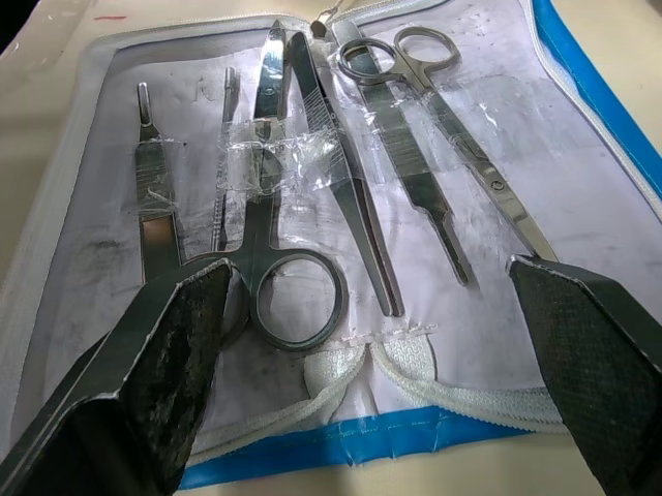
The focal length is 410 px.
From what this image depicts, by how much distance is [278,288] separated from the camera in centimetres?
10.5

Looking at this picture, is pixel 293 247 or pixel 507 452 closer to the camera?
pixel 507 452

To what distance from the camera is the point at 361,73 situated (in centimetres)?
14.5

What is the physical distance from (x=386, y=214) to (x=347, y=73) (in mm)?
64

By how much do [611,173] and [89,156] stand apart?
6.40 inches

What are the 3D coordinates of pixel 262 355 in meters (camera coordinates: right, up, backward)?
(-0.016, -0.027, -0.097)

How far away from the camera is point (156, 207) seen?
0.394 feet

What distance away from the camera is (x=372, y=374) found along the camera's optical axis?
9.2 centimetres

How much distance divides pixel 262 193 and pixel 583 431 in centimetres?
9.4

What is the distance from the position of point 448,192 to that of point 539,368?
0.171ft

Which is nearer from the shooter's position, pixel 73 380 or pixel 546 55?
pixel 73 380

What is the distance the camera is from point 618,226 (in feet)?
0.348

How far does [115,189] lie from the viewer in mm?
125

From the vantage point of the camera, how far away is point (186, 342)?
0.073 m

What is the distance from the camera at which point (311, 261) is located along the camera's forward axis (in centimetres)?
10.9

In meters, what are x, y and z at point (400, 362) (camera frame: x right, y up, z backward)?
(0.016, -0.027, -0.092)

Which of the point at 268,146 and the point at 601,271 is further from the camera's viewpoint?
the point at 268,146

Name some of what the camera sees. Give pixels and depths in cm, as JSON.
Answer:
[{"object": "instruments", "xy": [263, 215], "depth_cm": 11.6}, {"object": "blue surgical instrument pack", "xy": [591, 115], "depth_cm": 12.8}]
